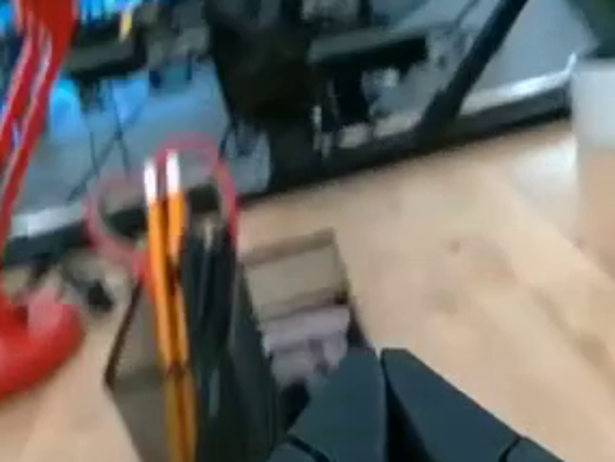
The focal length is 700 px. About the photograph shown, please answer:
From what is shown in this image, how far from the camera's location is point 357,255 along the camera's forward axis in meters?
0.554

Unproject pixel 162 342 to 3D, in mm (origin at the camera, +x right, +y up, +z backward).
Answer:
(-65, -50, -311)

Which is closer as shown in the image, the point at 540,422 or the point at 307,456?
the point at 307,456

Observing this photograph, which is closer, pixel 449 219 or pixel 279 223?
pixel 449 219

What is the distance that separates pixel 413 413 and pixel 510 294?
378 mm

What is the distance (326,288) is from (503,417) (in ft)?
0.544

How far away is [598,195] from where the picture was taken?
0.537 metres

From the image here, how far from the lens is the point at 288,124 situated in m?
0.718

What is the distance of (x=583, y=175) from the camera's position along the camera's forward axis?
22.61 inches

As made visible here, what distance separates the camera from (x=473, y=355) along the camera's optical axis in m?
0.392

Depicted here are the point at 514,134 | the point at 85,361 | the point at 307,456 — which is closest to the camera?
the point at 307,456

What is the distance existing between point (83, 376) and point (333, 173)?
344 millimetres

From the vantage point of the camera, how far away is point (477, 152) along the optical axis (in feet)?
2.291

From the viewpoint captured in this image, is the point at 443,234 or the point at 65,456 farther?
the point at 443,234

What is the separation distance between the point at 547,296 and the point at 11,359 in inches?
14.28

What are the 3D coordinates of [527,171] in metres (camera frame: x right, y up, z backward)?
(0.194, 0.052, -0.617)

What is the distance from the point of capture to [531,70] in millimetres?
812

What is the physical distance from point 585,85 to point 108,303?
450mm

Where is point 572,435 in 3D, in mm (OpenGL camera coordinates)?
(122, -94, -316)

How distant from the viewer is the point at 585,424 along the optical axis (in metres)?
0.320

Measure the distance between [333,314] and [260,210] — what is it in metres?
0.268

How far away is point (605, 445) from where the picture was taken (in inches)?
11.96

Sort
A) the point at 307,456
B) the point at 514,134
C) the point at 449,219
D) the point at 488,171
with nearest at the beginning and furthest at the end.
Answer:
the point at 307,456, the point at 449,219, the point at 488,171, the point at 514,134
